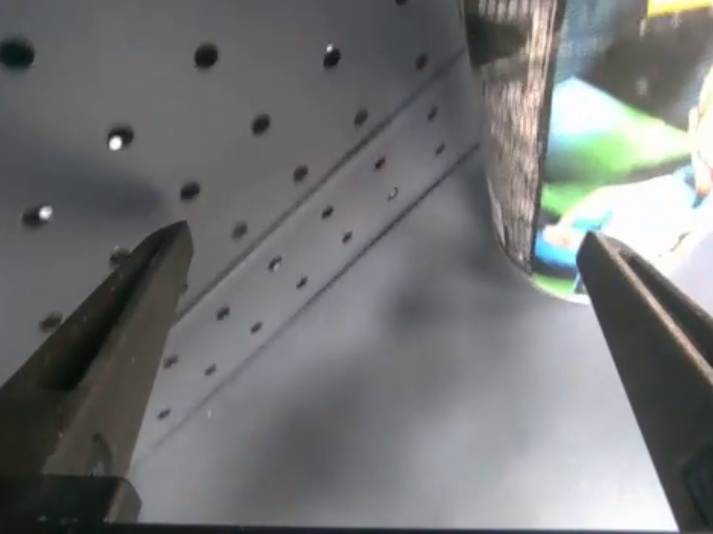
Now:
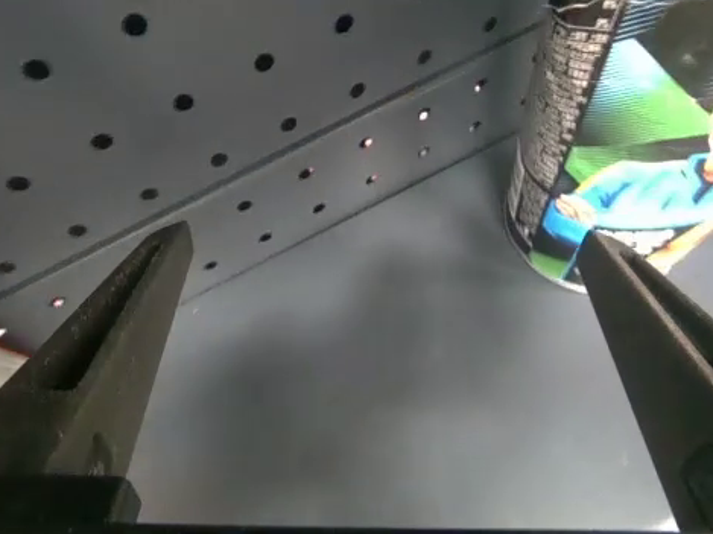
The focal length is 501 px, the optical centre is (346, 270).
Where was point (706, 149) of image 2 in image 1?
[690, 162]
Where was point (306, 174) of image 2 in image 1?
[278, 260]
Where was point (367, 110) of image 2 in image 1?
[319, 183]
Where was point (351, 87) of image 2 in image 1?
[296, 172]
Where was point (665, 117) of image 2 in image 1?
[635, 143]
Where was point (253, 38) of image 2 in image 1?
[171, 171]
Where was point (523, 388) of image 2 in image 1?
[562, 418]
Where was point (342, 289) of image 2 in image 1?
[350, 355]
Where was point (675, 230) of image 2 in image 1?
[679, 237]
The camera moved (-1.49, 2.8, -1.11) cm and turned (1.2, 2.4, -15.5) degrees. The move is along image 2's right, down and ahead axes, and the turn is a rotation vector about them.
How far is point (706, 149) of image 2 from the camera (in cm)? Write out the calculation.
Same point in image 1: (690, 162)
Lens distortion: small
Corrected for the turn = (690, 162) rotated by (-1.2, -2.4, 15.5) degrees = (674, 266)
Parallax in y = 266 - 149 = 117 px
Pixels from centre = 266 - 270 = -4 px
Depth = (focal length × move down - pixels from centre × move ahead) / parallax = (501 × 2.8 - (-4) × (-1.11)) / 117 = (1402.8 - 4.44) / 117 = 1398.36 / 117 = 12.0 cm
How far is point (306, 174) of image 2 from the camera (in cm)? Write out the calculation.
Same point in image 1: (278, 260)
Lens distortion: small
Corrected for the turn = (278, 260) rotated by (-1.2, -2.4, 15.5) degrees = (261, 250)
Parallax in y = 250 - 174 = 76 px
Pixels from centre = 250 - 270 = -20 px
Depth = (focal length × move down - pixels from centre × move ahead) / parallax = (501 × 2.8 - (-20) × (-1.11)) / 76 = (1402.8 - 22.2) / 76 = 1380.6 / 76 = 18.2 cm
